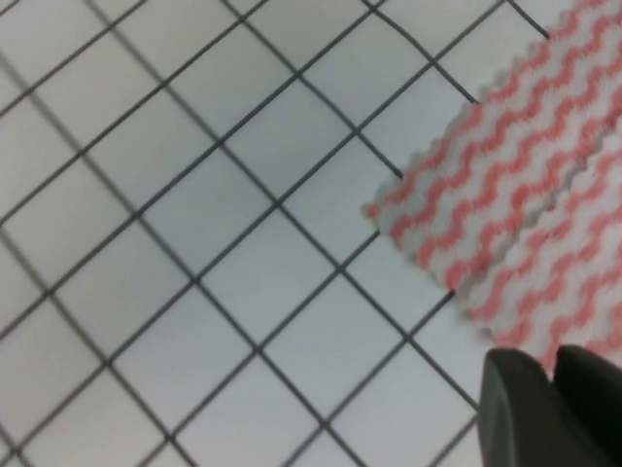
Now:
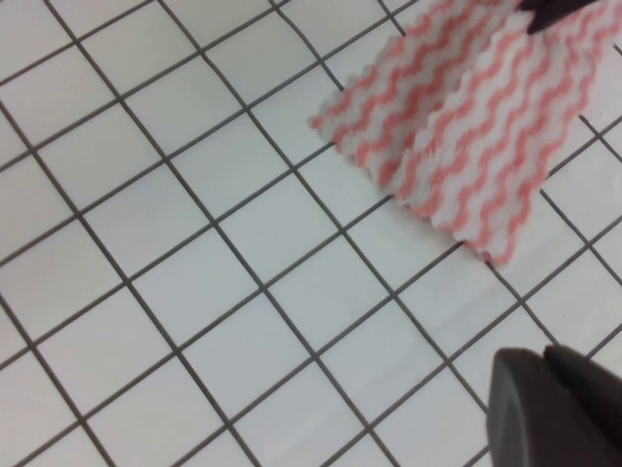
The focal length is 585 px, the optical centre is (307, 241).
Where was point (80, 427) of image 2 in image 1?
out of view
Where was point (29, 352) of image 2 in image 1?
out of view
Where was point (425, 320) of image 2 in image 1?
hidden
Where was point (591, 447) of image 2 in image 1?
on the gripper
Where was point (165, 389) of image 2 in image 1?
out of view
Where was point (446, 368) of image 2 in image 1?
out of view
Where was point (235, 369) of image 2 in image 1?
out of view
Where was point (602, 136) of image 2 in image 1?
out of view
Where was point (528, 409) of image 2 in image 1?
on the gripper
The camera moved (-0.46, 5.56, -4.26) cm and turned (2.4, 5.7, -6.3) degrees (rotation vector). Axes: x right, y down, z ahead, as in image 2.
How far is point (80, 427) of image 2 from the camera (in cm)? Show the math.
In image 1: out of view, so can't triangulate
Depth by eye ≈ 25.8 cm
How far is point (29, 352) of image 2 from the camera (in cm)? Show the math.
In image 1: out of view, so can't triangulate
Depth by eye ≈ 26.6 cm
